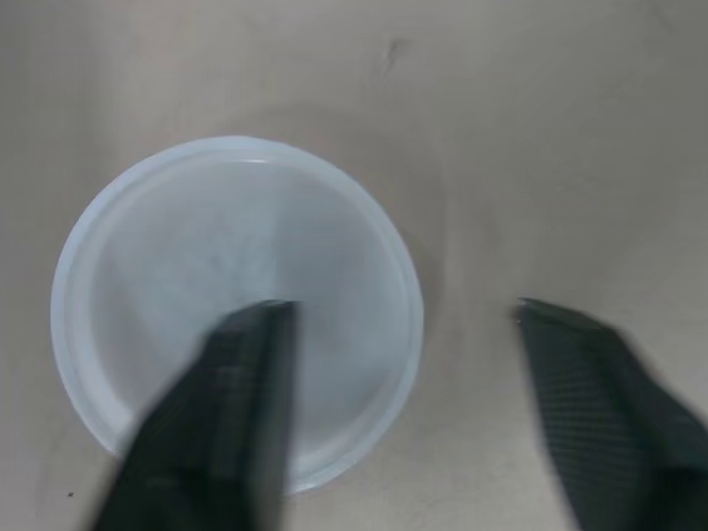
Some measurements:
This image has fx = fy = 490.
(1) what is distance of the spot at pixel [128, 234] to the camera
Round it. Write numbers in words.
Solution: ten centimetres
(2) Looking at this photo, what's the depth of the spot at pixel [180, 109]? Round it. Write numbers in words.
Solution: ten centimetres
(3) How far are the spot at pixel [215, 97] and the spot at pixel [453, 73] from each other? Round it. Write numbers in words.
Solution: five centimetres
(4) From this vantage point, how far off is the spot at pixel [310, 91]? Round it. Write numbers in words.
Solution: ten centimetres
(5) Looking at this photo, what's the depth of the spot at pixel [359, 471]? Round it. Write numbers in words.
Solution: ten centimetres
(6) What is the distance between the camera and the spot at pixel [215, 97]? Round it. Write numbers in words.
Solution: ten centimetres
